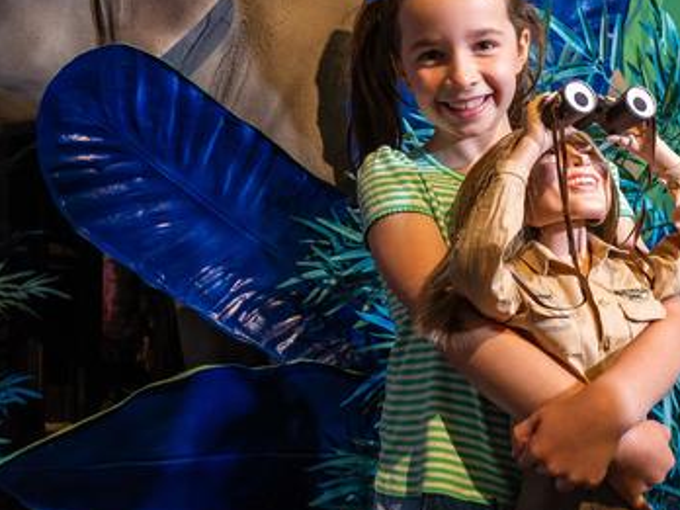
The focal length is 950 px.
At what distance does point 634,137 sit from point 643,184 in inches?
18.6

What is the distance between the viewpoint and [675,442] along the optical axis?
4.45ft

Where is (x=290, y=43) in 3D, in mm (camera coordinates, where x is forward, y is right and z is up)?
(2022, -105, 450)

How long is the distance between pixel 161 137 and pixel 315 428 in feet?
1.88

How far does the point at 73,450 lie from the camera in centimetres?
165

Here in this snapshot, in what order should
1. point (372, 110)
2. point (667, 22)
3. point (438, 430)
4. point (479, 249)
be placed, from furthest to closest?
point (667, 22) → point (372, 110) → point (438, 430) → point (479, 249)

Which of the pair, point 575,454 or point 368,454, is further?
point 368,454

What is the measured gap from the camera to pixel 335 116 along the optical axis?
198 centimetres

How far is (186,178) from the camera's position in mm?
1696

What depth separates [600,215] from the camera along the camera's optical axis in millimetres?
829

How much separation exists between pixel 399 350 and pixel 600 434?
285 millimetres

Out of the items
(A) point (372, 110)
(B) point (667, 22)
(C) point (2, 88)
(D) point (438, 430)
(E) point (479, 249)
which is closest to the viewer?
(E) point (479, 249)

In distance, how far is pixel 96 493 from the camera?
1672 mm

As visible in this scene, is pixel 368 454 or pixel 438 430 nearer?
pixel 438 430

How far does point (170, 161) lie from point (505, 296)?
1.04 metres

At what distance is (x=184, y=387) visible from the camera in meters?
1.63

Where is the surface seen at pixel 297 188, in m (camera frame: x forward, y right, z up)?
(1.72, -0.07, 0.12)

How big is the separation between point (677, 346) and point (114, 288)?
5.50 ft

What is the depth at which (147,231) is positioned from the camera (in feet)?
5.54

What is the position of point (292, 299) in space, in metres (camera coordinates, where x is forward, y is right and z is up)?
(1.71, -0.08, -0.08)

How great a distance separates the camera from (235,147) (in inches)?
66.9

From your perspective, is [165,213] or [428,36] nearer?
[428,36]

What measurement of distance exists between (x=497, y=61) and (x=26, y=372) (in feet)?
5.82
